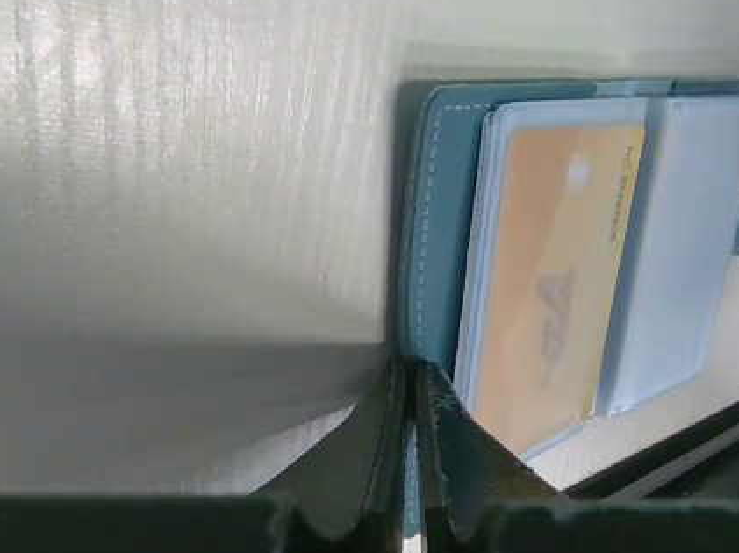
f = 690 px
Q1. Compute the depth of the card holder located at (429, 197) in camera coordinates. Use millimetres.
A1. Around 138 mm.

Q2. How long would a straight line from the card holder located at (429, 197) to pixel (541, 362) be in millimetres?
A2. Best guess: 64 mm.

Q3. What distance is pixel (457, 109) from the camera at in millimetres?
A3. Its depth is about 135 mm.

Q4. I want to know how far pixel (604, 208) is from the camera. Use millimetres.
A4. Close to 175 mm.

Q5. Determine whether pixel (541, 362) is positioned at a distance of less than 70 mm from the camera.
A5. no

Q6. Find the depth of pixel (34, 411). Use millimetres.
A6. Close to 106 mm.

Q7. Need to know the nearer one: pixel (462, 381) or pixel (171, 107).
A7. Looks like pixel (171, 107).

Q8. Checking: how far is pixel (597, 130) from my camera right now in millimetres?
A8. 162 mm or so.

